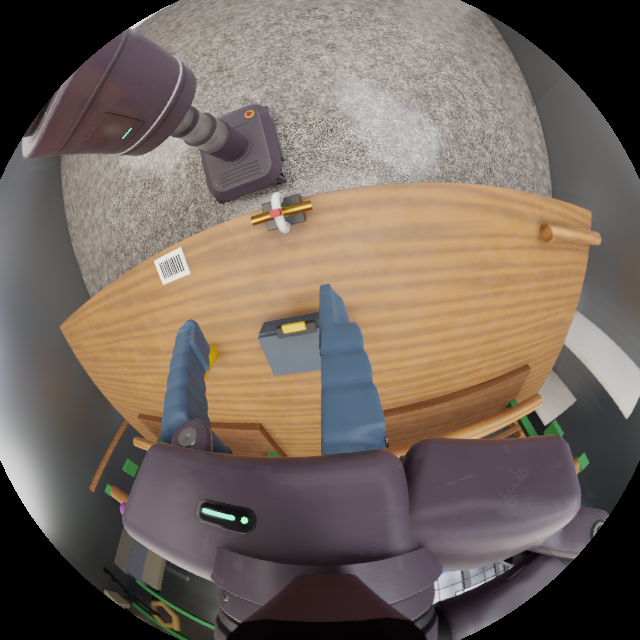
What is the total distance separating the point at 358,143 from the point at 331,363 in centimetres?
130.6

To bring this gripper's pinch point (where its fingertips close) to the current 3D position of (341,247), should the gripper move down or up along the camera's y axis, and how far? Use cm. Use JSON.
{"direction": "up", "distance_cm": 15.1}

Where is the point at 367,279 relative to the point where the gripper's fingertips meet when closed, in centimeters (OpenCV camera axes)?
(11.4, -8.3, 30.7)

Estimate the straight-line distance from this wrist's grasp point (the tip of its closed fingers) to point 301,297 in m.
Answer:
0.340

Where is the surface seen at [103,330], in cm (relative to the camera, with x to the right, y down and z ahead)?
(-100.1, 4.9, 60.3)

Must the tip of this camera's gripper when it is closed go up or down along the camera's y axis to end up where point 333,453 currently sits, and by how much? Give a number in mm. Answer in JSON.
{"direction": "down", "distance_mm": 57}

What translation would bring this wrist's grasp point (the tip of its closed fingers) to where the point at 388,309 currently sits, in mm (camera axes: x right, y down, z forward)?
(180, -12, 347)

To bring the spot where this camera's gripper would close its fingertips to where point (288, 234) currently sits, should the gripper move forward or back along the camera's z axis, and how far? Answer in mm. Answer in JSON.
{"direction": "forward", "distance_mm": 256}

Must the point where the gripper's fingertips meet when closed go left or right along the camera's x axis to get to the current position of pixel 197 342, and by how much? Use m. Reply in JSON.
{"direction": "left", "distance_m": 0.105}

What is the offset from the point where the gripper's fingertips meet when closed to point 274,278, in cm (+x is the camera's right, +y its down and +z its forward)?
(-11.4, -8.6, 30.9)

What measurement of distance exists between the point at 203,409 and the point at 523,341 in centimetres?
106.5

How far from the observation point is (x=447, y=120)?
0.719 meters

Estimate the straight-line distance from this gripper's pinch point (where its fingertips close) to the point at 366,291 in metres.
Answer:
0.347

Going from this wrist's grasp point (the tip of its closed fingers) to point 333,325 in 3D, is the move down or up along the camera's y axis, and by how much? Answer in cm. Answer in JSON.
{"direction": "down", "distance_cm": 1.9}

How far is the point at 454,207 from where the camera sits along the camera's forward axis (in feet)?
1.293

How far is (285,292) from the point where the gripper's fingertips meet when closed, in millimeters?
344

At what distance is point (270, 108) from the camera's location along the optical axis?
2.481ft

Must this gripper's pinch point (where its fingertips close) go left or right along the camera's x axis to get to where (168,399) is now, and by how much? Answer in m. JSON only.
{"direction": "left", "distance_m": 0.085}

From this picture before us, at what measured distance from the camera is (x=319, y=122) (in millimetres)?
818

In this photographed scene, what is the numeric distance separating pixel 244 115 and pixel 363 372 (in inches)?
49.24
